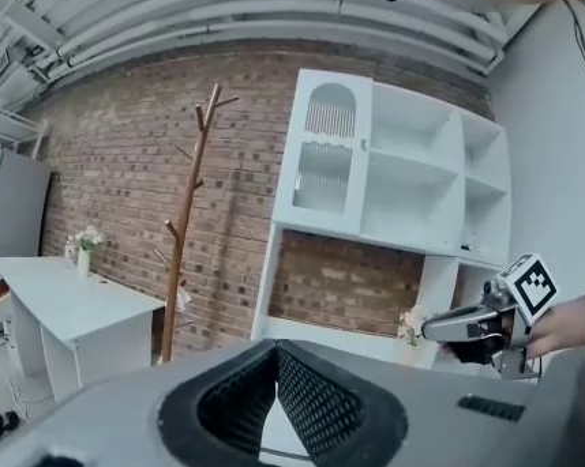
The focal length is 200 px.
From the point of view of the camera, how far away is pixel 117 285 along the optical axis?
3.251 ft

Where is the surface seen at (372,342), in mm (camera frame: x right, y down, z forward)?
(387, 510, 880)

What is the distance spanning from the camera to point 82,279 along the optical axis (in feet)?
2.838

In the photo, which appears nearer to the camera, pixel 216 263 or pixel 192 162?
pixel 192 162

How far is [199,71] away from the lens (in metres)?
1.096

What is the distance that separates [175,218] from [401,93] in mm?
1259

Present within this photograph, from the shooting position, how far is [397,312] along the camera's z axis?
3.158 ft

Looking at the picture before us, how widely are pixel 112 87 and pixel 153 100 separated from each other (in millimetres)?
602

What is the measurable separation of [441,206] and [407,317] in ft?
1.603

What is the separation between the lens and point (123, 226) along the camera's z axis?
1.053 m

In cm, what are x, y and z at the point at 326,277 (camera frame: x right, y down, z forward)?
(16.7, 21.1, 98.7)

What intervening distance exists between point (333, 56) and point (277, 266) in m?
1.324

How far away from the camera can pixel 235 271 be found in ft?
3.305

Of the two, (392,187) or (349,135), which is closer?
(349,135)

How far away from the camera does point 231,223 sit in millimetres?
1022

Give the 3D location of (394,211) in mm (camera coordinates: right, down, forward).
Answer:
(477, -103, 919)

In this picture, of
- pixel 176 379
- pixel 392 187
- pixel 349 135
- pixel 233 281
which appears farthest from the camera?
pixel 233 281

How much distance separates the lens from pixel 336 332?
0.892 m

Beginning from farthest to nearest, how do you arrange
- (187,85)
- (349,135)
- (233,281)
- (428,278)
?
(187,85) → (233,281) → (428,278) → (349,135)

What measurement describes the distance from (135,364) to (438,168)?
1.623 metres

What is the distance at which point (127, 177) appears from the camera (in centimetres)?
107.1

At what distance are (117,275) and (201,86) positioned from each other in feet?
4.385

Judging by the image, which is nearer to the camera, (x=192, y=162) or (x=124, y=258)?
(x=192, y=162)
